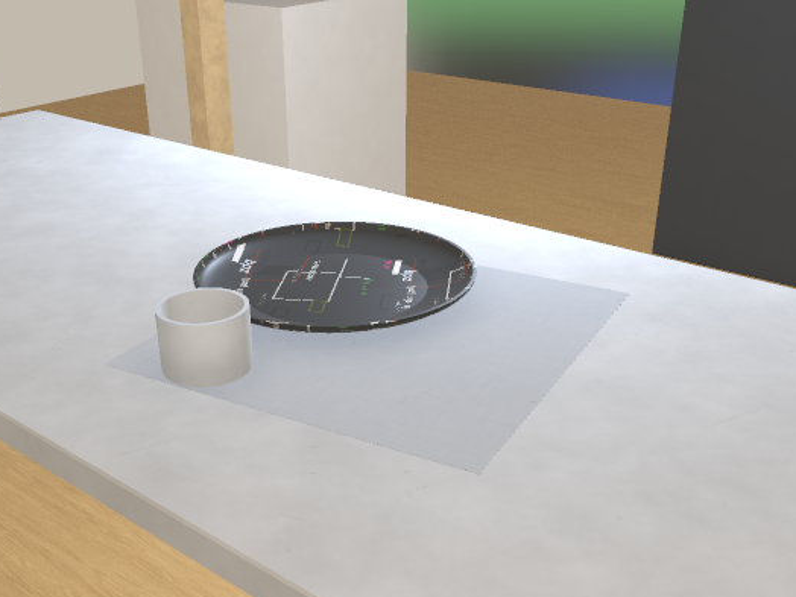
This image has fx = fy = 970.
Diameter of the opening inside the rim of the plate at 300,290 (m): 0.26 m
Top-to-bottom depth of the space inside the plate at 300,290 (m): 0.02 m
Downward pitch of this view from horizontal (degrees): 23 degrees
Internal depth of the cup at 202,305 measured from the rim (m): 0.05 m
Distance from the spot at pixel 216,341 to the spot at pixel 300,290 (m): 0.19 m
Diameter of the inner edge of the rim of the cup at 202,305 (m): 0.07 m
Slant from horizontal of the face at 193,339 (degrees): 90 degrees
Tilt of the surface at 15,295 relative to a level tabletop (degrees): 0 degrees
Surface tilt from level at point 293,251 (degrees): 13 degrees
